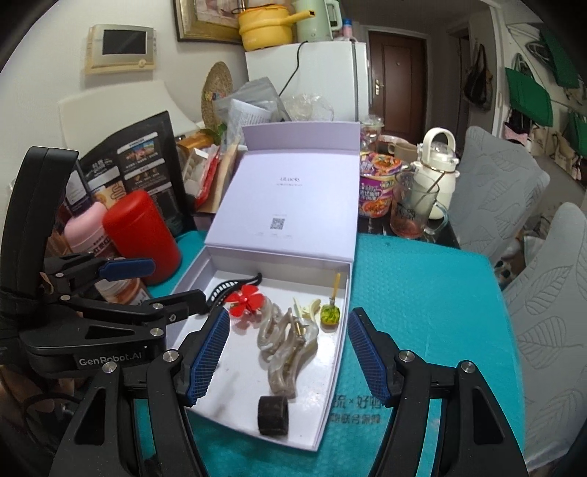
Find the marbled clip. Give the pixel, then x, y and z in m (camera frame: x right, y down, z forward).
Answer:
(290, 352), at (0.002, 0.104, 0.214)

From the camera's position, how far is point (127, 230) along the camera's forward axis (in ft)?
0.933

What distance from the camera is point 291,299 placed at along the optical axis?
312mm

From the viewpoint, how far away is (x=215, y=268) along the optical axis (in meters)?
0.362

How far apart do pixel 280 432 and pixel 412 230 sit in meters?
0.380

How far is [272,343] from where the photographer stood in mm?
226

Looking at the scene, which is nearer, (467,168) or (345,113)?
(467,168)

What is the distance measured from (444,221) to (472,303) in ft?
0.487

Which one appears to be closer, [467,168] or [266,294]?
[266,294]

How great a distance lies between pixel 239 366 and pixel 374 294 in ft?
0.668

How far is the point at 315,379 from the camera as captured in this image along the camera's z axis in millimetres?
224

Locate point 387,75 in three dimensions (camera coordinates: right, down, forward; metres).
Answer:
(1.532, -2.685, 2.449)

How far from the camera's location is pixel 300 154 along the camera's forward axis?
0.388 m

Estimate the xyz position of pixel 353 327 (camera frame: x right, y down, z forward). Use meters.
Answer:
(0.033, 0.039, 0.108)

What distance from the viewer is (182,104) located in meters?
0.555

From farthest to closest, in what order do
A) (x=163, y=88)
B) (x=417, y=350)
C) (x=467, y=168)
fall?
(x=467, y=168) → (x=163, y=88) → (x=417, y=350)

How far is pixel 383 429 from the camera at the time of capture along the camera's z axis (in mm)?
167

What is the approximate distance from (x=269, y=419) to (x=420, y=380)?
162 mm
